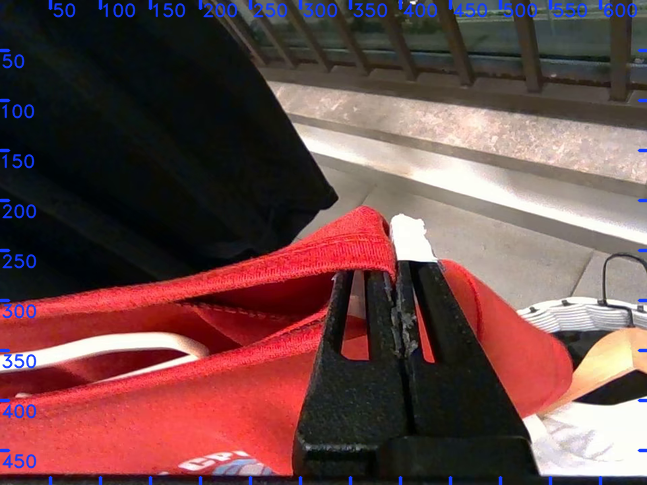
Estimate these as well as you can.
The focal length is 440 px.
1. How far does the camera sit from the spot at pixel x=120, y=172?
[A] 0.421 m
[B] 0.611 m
A
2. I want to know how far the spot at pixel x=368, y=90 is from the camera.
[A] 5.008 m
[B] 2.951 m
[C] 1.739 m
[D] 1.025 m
D
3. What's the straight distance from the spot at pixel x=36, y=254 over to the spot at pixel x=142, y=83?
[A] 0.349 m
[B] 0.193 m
B
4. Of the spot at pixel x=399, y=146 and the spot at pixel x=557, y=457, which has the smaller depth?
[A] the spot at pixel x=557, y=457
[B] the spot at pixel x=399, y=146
A
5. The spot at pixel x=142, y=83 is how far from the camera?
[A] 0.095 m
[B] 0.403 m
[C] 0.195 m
B
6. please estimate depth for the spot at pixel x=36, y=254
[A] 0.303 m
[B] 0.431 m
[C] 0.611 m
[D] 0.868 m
B
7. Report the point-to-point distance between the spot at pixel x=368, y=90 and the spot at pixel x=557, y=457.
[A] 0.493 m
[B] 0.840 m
B
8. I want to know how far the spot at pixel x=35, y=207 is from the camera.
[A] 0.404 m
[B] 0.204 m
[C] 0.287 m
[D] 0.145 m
A
